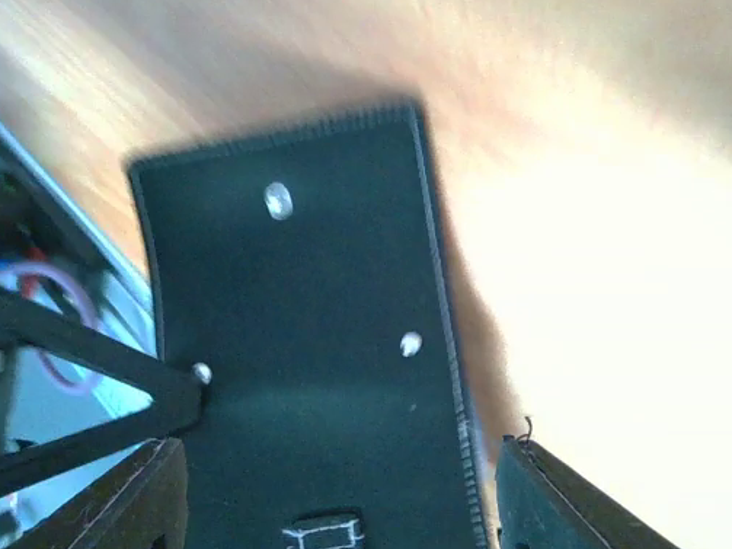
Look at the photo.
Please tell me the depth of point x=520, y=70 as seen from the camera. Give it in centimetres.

Close to 16.3 centimetres.

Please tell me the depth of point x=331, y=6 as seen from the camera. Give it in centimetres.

Close to 19.5 centimetres.

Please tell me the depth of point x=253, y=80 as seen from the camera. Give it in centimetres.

Close to 22.8 centimetres.

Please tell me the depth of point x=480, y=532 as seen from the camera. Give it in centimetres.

Close to 19.5 centimetres.

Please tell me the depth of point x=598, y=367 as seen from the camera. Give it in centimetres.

Close to 17.4 centimetres.

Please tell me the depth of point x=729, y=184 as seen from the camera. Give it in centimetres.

Close to 14.1 centimetres.

